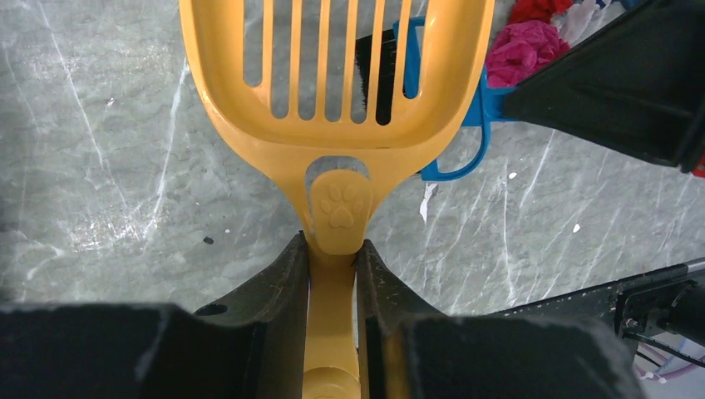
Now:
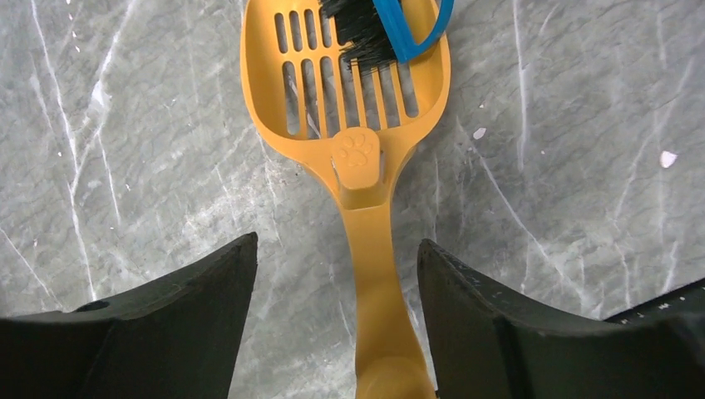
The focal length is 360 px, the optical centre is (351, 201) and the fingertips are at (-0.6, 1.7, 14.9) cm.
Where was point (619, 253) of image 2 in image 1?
[536, 272]
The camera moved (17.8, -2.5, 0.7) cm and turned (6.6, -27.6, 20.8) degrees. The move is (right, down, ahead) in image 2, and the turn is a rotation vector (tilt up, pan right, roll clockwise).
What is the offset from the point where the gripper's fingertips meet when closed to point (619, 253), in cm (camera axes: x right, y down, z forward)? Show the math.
Match in image 1: (536, 272)
Lens distortion: small
Corrected for the turn = (536, 272) rotated by (-6.6, 27.6, -20.8) degrees = (906, 211)
Disparity in x = 906 - 619 = 287 px
Pixels from centre = 906 - 351 = 555 px
Depth = (focal length * move right - pixels from centre * move ahead) / disparity = (360 * 17.8 - 555 * 0.7) / 287 = (6408 - 388.5) / 287 = 6019.5 / 287 = 21.0 cm
Right of the camera: about 15.9 cm
Down from the camera: about 3.1 cm
Offset = (right, down, depth) - fingertips = (15.9, 3.1, 21.0) - (-0.6, 1.7, 14.9) = (16.5, 1.4, 6.1) cm
Is that point where the fingertips would close? no
